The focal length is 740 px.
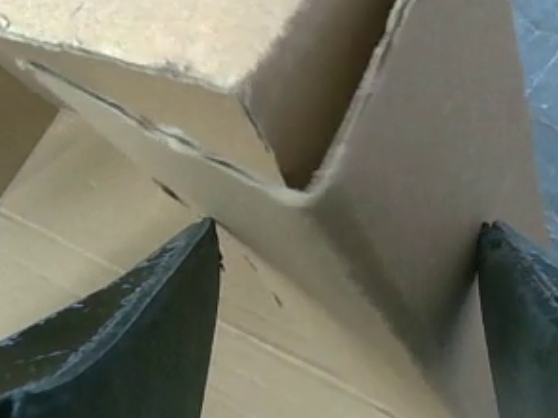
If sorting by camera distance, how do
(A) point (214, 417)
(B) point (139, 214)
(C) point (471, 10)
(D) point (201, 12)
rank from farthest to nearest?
(B) point (139, 214)
(A) point (214, 417)
(C) point (471, 10)
(D) point (201, 12)

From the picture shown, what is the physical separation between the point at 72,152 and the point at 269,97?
29.3cm

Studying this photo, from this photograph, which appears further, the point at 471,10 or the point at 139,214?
the point at 139,214

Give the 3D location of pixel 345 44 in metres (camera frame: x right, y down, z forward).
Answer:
(0.009, -0.022, 0.096)

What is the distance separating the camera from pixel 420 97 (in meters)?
0.110

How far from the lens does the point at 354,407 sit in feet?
0.850

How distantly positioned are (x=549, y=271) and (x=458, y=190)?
29 mm

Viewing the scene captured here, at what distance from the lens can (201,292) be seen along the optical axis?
0.434 feet

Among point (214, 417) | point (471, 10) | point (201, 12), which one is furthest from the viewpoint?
point (214, 417)

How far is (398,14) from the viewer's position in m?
0.099

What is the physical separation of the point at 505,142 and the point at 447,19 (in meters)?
0.050

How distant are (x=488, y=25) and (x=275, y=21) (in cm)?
5.5

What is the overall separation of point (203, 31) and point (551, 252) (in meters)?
0.193

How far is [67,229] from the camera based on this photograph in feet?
1.135

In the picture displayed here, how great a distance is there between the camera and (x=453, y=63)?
0.383ft

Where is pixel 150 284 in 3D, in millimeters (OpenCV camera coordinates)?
(-18, 11, 110)

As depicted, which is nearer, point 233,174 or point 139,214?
point 233,174

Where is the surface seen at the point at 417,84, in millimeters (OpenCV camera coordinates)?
(21, -19, 108)

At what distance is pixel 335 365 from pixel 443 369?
4.43 inches

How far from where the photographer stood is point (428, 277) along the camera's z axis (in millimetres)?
133

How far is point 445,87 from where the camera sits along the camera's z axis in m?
0.117

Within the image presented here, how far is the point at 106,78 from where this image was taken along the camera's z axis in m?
0.106

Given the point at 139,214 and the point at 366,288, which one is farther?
the point at 139,214
